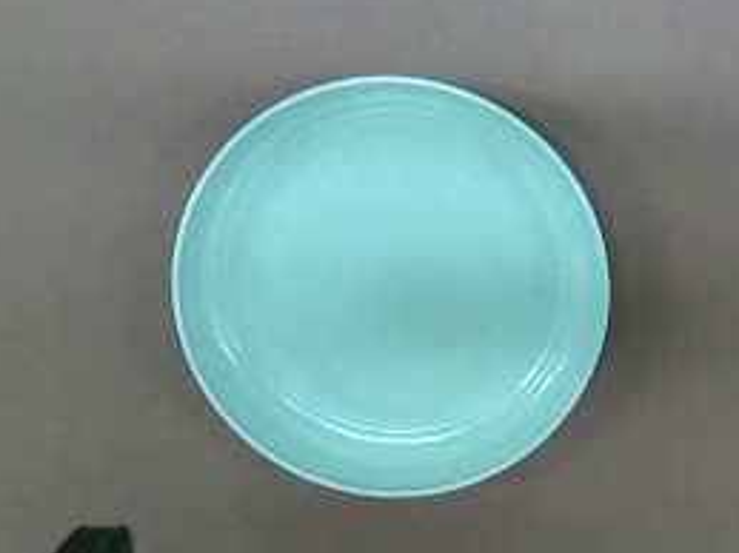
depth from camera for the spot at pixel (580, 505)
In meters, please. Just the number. 0.552
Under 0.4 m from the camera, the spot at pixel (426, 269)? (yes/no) no
